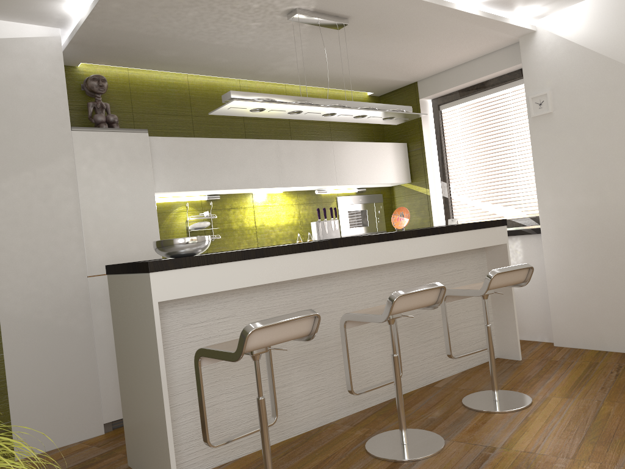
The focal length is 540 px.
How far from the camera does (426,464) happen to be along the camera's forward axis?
2.63m

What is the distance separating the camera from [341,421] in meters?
3.38

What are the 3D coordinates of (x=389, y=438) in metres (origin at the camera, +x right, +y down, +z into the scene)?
(0.42, 1.12, 2.98)

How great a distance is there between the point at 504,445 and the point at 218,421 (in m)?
1.49

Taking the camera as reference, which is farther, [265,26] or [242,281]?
[265,26]

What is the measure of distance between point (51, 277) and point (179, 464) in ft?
5.07

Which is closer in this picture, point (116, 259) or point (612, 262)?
point (116, 259)

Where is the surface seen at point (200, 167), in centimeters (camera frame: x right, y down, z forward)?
(-90, -54, 437)

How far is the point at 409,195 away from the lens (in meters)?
5.94

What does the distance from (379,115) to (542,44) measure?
1.70 meters

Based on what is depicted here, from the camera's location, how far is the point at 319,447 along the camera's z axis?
9.81 feet

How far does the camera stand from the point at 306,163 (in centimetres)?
503

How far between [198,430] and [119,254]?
150 centimetres

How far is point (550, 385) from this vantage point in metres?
3.62

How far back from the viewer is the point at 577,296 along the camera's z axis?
14.6 ft

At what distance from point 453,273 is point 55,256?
2.86 metres

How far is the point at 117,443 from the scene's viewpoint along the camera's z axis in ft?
11.3

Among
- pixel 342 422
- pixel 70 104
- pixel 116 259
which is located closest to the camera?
pixel 342 422

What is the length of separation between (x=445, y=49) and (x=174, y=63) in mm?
2327

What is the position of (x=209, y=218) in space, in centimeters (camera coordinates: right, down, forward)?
(-90, -14, 475)

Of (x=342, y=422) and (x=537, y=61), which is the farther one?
(x=537, y=61)

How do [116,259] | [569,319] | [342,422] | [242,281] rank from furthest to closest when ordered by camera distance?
[569,319], [116,259], [342,422], [242,281]

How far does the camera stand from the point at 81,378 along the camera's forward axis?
3.58 m
